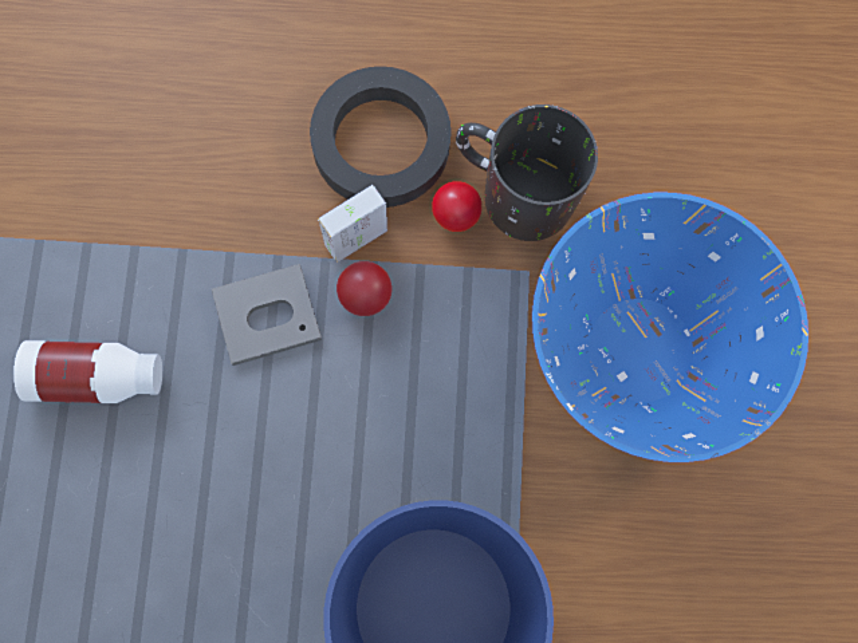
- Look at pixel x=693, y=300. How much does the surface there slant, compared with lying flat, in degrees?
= 54
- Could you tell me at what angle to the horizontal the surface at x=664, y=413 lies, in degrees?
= 54
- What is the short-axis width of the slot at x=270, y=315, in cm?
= 2
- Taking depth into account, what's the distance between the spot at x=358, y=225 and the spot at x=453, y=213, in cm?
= 8
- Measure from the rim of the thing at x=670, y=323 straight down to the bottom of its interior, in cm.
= 9
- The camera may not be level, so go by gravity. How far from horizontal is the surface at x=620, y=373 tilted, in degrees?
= 0
